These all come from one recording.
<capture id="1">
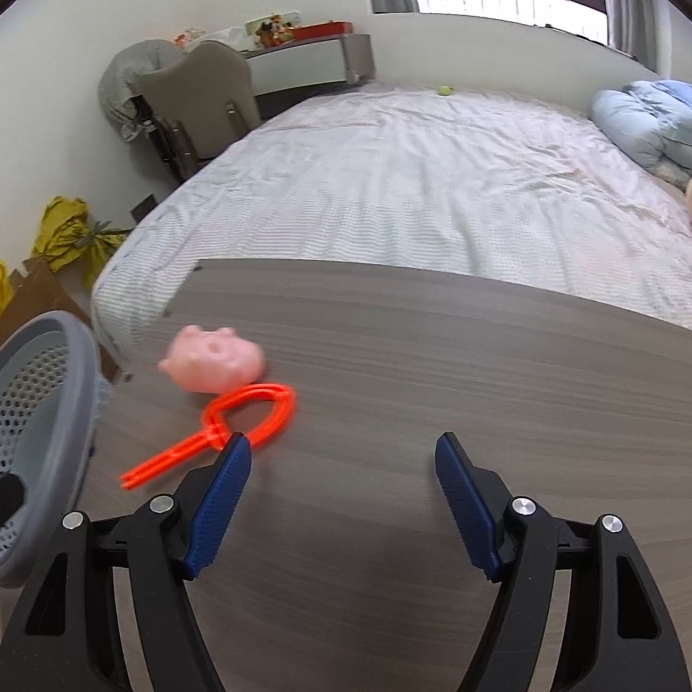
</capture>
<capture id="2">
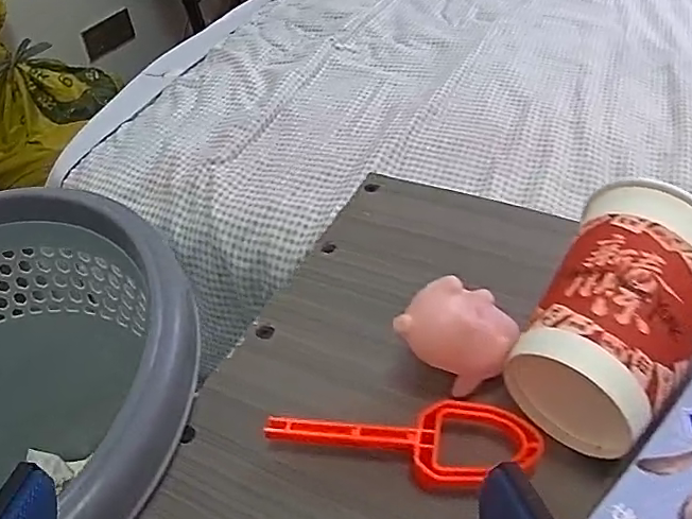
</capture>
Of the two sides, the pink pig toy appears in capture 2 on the right.
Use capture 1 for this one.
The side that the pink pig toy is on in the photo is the left.
